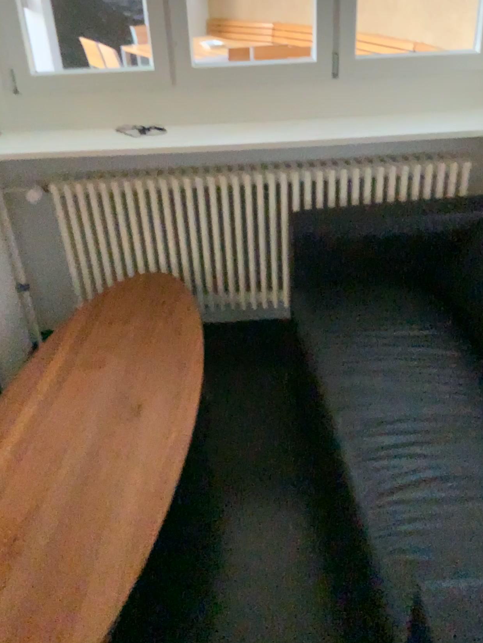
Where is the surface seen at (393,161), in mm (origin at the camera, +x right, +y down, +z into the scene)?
(584, -614, 2383)

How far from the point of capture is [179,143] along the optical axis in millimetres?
2329

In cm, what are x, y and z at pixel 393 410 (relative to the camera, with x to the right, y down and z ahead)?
(40, 24, 166)

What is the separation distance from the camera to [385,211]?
2296 millimetres

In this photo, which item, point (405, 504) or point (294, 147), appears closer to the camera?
point (405, 504)

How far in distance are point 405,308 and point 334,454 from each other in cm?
57

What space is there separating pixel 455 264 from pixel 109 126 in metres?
1.44

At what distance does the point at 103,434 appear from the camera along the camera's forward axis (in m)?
1.69

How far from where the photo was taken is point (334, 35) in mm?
2307

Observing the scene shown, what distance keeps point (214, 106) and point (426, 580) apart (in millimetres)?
1896

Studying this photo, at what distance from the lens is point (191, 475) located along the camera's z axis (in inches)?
82.3

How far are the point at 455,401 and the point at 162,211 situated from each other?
4.52 ft

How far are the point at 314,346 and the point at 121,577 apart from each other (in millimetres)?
966

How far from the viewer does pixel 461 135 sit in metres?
2.16

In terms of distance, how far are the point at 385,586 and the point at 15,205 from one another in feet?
6.52

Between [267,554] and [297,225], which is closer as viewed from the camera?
[267,554]

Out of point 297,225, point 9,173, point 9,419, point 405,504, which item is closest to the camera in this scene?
point 405,504

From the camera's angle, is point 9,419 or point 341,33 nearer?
point 9,419

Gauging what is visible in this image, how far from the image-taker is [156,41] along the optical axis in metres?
2.36

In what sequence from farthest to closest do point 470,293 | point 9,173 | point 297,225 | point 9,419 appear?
1. point 9,173
2. point 297,225
3. point 470,293
4. point 9,419

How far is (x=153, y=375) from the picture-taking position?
190 cm

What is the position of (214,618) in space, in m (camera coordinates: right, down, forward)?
(-0.07, 0.77, 1.64)

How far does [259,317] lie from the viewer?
276cm
